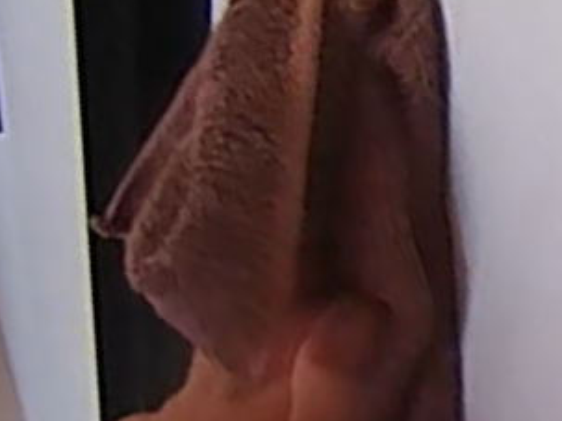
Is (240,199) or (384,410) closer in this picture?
(240,199)

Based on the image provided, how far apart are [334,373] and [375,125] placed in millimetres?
61

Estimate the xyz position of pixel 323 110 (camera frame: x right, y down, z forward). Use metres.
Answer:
(0.008, -0.018, 0.248)

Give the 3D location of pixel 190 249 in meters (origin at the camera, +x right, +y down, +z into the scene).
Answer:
(-0.016, 0.007, 0.240)

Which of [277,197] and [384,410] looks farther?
[384,410]

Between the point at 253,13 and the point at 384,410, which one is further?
the point at 384,410

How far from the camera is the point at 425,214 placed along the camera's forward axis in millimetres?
254

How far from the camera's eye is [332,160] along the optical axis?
0.249 m

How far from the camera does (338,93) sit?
248 mm

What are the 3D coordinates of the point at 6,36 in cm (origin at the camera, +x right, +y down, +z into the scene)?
(-23.8, -15.1, 119.7)

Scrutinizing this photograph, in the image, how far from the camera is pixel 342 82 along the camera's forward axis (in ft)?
0.812

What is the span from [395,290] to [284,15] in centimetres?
5.5

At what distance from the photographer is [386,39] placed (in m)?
0.247

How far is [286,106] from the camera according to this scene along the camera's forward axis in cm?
24.0

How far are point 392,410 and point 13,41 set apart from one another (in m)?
0.973

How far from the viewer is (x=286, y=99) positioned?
0.240 m

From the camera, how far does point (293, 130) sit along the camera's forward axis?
0.240 m

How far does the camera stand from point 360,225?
25.2 centimetres

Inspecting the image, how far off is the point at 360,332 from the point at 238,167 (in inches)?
2.23
